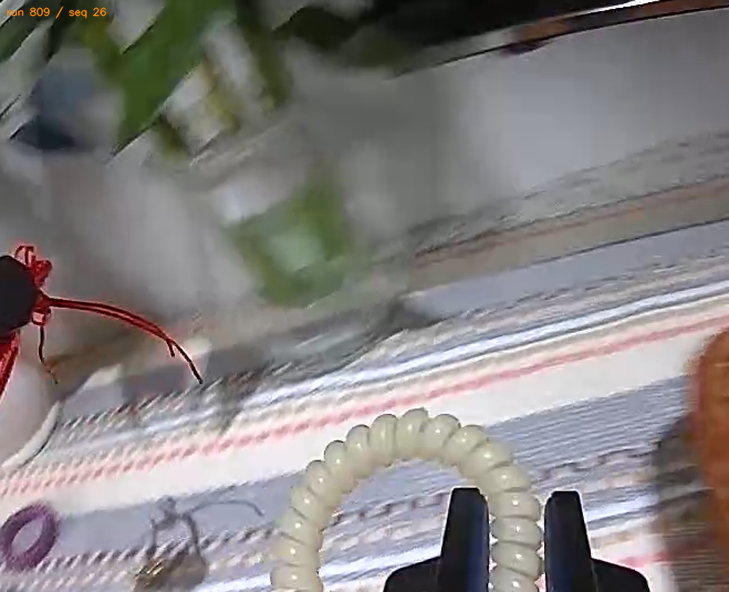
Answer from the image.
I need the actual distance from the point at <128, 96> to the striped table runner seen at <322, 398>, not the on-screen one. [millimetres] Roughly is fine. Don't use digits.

two hundred eleven millimetres

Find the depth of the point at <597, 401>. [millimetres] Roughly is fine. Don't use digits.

three hundred fourteen millimetres

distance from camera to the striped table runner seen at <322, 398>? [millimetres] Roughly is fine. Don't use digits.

three hundred ninety-one millimetres

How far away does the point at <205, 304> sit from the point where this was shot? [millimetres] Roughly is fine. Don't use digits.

five hundred twenty-three millimetres

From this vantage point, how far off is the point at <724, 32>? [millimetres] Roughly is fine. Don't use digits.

three hundred sixty-three millimetres

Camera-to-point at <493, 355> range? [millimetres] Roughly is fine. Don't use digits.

three hundred sixty-six millimetres

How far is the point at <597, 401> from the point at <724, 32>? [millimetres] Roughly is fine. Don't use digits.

two hundred fifty-two millimetres

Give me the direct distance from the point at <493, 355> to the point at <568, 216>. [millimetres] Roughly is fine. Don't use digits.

one hundred thirty millimetres

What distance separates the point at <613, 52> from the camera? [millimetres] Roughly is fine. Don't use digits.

three hundred eighty-four millimetres

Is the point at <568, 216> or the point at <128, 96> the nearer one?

the point at <128, 96>

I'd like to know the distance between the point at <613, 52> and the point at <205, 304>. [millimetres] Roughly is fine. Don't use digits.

three hundred forty-seven millimetres

